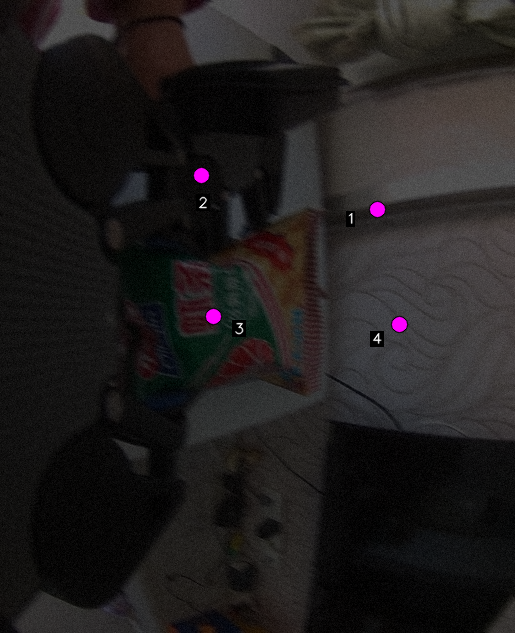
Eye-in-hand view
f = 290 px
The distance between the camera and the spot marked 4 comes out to 576 millimetres.
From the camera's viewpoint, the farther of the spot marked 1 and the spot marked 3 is the spot marked 1.
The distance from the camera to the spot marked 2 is 154 millimetres.
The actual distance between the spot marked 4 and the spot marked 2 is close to 532 millimetres.
